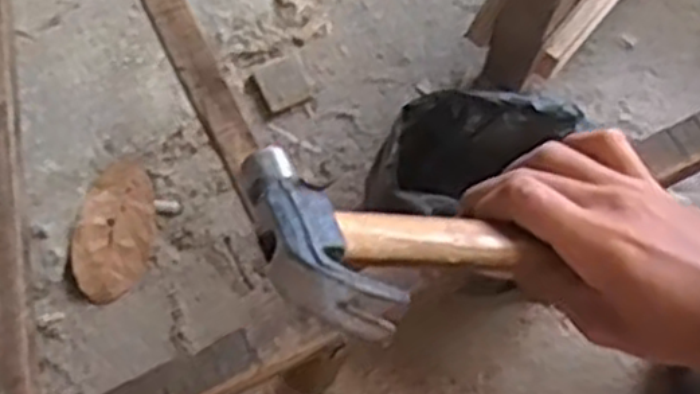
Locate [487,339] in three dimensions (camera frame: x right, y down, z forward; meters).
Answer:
(0.109, 0.114, 0.771)

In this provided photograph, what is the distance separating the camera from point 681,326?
410 mm

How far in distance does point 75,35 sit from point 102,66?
4.0 centimetres

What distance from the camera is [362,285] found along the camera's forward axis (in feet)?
1.158

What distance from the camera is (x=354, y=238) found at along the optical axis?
1.250 feet

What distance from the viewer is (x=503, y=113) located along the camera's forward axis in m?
0.770

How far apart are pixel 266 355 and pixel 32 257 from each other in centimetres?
36.5

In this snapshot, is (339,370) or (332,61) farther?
(332,61)

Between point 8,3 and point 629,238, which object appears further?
point 8,3

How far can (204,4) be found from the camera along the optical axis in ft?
2.740

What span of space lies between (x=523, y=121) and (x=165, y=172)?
0.980ft

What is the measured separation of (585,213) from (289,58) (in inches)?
18.79

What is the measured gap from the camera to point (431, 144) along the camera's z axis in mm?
764

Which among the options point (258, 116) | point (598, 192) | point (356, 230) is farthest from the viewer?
point (258, 116)

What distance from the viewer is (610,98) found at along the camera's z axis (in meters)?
0.837

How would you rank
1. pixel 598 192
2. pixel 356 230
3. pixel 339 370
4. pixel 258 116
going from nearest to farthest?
1. pixel 356 230
2. pixel 598 192
3. pixel 339 370
4. pixel 258 116

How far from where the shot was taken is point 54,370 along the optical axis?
73.9 centimetres

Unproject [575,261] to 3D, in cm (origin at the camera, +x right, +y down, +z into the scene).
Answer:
(9.7, 2.8, 41.5)

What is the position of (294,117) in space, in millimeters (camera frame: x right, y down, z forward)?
(-48, -69, 821)

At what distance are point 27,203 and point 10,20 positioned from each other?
171 mm

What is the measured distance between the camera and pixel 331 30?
2.823ft

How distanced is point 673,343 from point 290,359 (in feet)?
0.558

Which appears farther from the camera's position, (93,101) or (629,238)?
(93,101)
